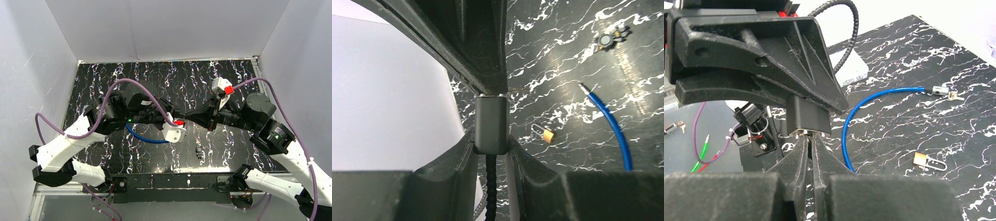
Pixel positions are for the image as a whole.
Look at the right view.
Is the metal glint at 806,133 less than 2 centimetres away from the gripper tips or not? yes
